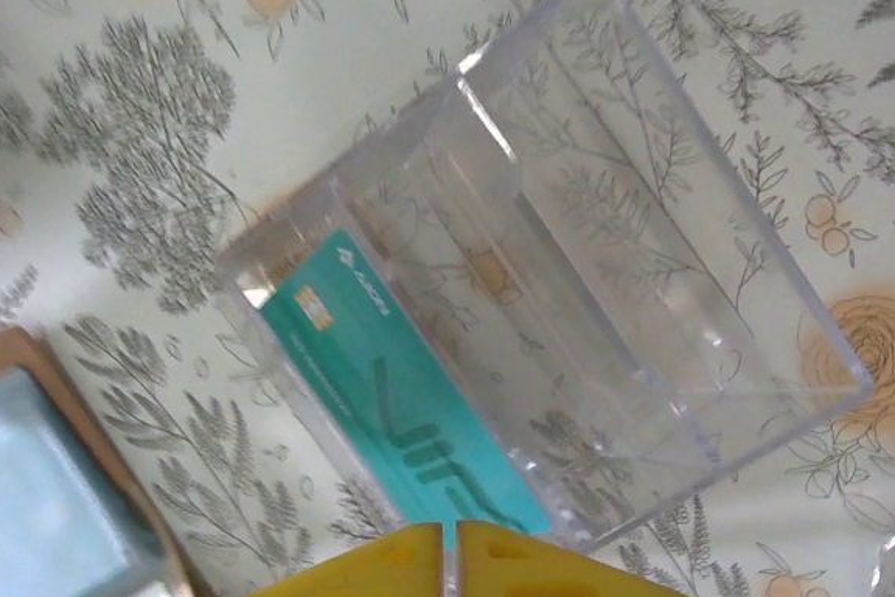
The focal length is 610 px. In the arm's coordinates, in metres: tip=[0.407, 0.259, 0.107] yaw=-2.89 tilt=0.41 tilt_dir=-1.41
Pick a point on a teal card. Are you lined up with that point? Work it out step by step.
Teal card: at (401, 414)
Going straight down, the gripper lands at: (438, 458)
Error right in the image ≈ -0.009 m
Error up in the image ≈ 0.010 m
Image right, in the arm's axes = (cos(yaw), sin(yaw)) = (cos(-2.89), sin(-2.89)) = (-0.969, -0.249)
Image up, in the arm's axes = (-sin(yaw), cos(yaw)) = (0.249, -0.969)
Move = error right × image right + error up × image up = -0.009 × (-0.969, -0.249) + 0.010 × (0.249, -0.969) = (0.011, -0.007) m
Goal = tip + move = (0.407, 0.259) + (0.011, -0.007) = (0.418, 0.252) m
Distance to move = √(0.011² + (-0.007)²) = 0.013 m
Lined up (within 0.02 m)? 0.013 < 0.02, so yes
